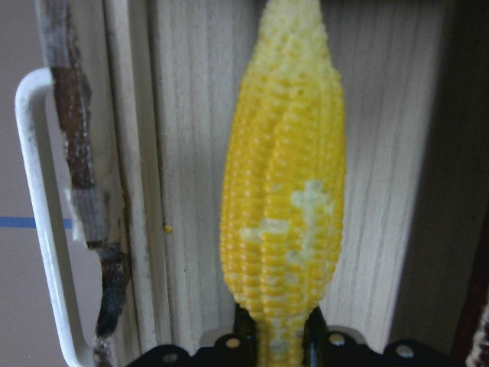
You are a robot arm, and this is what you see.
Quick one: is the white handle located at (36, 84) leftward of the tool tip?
yes
